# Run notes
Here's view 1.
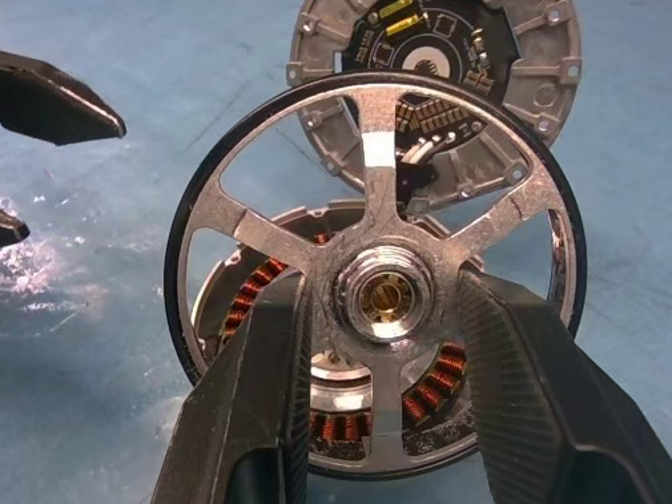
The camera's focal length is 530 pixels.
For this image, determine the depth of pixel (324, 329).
104mm
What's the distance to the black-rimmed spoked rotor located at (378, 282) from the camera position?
100mm
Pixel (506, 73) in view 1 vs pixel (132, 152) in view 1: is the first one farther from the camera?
no
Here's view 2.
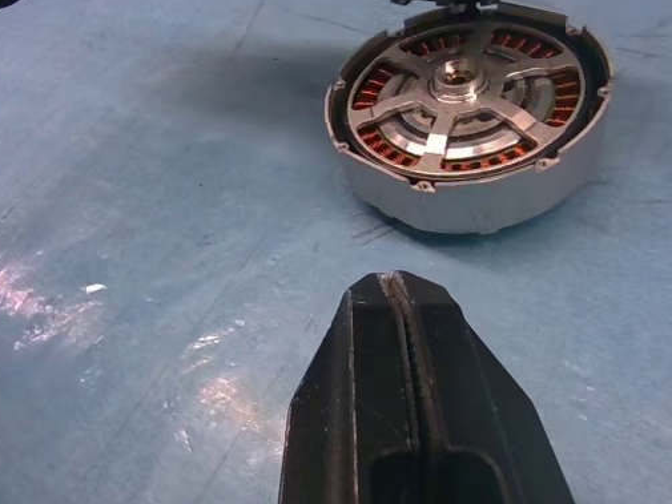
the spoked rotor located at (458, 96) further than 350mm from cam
no
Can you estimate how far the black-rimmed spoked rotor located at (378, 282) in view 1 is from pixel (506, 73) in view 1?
105mm
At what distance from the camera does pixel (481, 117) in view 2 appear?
172mm
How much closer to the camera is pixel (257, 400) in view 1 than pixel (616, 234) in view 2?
101mm
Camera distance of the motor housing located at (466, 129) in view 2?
171mm
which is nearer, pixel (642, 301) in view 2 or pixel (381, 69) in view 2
pixel (642, 301) in view 2
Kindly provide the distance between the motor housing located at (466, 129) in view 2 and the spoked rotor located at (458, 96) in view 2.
14mm
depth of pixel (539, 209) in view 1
102mm
